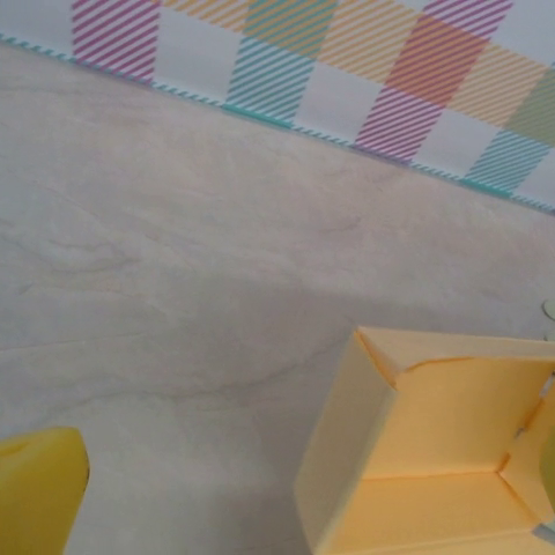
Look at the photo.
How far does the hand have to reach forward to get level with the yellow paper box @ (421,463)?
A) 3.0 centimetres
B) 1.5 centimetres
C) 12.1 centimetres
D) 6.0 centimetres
C
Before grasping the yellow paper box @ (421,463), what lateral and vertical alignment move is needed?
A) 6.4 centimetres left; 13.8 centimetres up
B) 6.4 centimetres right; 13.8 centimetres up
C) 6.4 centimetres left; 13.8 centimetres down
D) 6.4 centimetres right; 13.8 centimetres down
D
